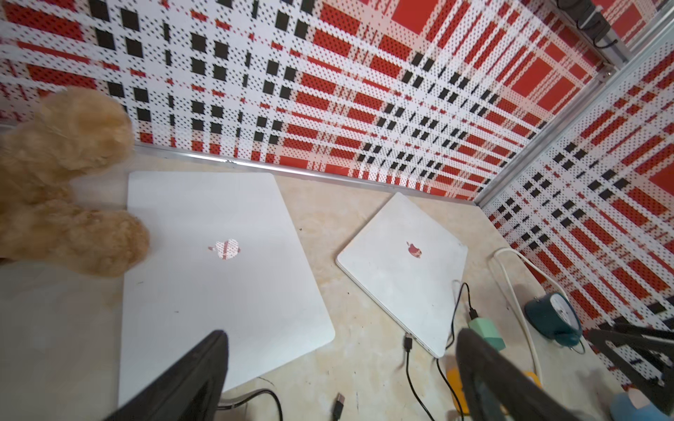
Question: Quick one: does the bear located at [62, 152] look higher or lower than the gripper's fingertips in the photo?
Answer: higher

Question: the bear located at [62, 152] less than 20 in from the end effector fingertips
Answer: yes

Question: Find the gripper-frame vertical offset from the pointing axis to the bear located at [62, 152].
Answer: 1.4 in up

